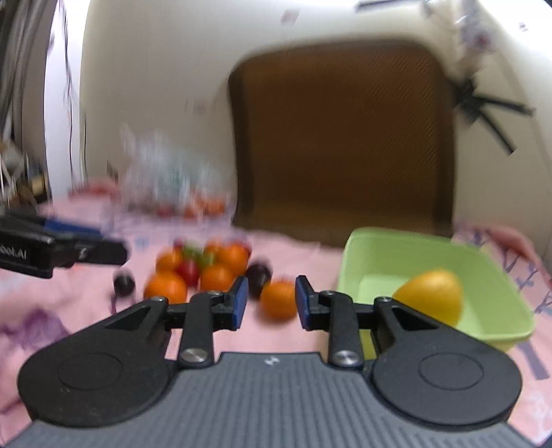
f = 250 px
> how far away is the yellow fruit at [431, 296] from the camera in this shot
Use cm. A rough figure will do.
Roughly 15 centimetres.
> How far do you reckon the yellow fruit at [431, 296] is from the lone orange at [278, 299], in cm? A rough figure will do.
Roughly 13 centimetres.
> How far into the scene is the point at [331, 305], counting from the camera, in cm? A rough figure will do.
Roughly 9 centimetres.
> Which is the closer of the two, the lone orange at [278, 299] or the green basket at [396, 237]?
The lone orange.
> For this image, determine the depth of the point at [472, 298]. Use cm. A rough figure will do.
Roughly 21 centimetres.
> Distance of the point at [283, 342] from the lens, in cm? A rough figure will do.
Roughly 19 centimetres.
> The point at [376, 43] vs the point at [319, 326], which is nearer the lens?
The point at [319, 326].
